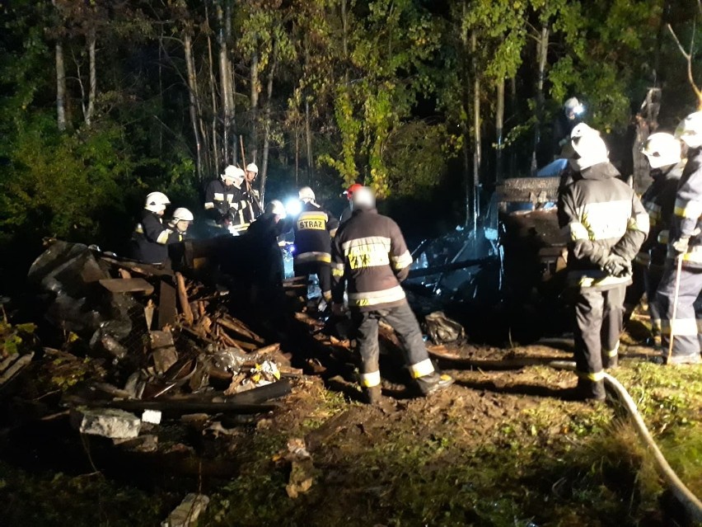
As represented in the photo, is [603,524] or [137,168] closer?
[603,524]

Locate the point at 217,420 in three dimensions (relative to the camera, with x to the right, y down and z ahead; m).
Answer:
(-1.20, 1.42, 4.73)

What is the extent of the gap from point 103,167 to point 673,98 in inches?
608

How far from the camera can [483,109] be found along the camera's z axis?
690 inches

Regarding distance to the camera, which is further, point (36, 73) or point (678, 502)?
point (36, 73)

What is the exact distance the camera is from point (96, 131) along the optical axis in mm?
13477

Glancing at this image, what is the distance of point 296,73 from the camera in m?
15.5

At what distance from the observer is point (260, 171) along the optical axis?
15.8 meters

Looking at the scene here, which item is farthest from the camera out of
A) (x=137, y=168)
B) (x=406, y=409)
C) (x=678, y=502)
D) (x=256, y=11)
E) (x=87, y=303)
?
(x=137, y=168)

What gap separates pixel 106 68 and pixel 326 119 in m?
6.66

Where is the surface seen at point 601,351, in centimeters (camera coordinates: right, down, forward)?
(208, 73, 435)

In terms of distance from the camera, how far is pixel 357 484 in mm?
3535

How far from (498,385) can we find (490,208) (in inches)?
223

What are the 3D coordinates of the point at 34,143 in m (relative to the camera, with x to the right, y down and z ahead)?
(-6.69, -2.54, 11.04)

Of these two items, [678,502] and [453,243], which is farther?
[453,243]

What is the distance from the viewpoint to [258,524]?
10.5ft

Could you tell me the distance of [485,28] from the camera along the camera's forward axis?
1549 centimetres

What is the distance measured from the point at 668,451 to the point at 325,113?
14.6m

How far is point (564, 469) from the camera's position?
3.38m

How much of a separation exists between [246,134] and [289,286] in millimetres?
7810

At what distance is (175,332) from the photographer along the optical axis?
6.00m

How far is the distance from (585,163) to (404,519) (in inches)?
115

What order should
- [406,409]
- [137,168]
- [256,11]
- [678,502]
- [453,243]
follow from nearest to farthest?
1. [678,502]
2. [406,409]
3. [453,243]
4. [256,11]
5. [137,168]
